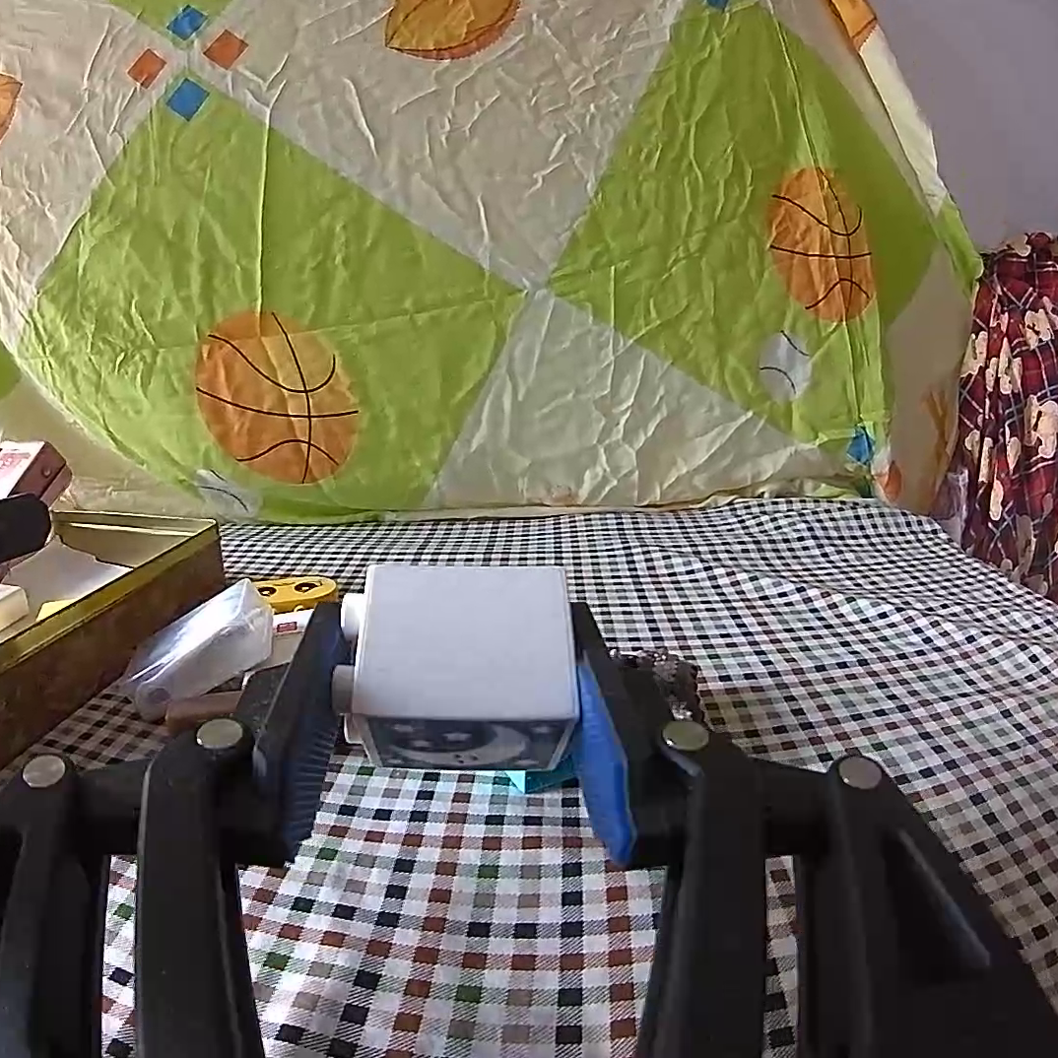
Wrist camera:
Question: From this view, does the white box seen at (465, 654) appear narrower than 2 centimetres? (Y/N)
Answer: N

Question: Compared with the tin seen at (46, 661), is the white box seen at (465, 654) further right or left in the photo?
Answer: Right

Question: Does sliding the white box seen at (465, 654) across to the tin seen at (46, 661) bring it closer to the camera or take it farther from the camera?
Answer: Farther

